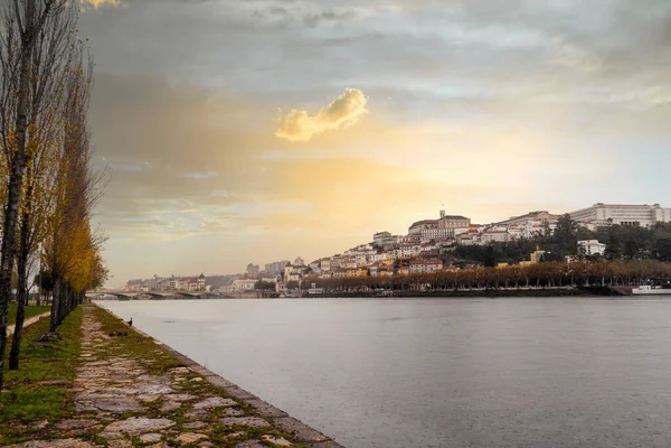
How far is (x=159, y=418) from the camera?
9016 millimetres

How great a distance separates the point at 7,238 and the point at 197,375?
6.19 metres

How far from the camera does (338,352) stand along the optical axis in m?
29.0

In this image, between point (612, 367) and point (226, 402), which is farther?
point (612, 367)

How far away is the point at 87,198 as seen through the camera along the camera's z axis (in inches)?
1038

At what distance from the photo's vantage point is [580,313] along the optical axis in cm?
6875

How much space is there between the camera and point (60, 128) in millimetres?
13484

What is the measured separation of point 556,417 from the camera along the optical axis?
1348cm

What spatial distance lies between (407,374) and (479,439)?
934 centimetres

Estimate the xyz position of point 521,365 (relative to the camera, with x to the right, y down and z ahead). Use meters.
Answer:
(7.99, 6.07, 22.61)

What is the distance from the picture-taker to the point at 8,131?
11.0m

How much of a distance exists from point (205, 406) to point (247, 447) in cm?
315

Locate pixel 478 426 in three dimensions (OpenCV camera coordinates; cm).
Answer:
(339, 479, 1252)

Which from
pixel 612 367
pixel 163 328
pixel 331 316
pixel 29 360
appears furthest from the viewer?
pixel 331 316

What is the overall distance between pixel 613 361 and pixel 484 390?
34.7ft

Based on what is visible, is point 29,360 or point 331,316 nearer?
point 29,360

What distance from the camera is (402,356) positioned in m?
26.4

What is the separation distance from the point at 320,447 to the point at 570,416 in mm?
8834

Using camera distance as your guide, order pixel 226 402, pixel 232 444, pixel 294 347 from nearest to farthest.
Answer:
pixel 232 444, pixel 226 402, pixel 294 347

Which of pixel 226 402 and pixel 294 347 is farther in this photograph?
pixel 294 347

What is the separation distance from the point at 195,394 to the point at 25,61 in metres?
7.56

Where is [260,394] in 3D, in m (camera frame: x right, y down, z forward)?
(-2.35, 5.30, 16.39)

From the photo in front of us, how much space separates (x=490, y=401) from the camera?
15281mm
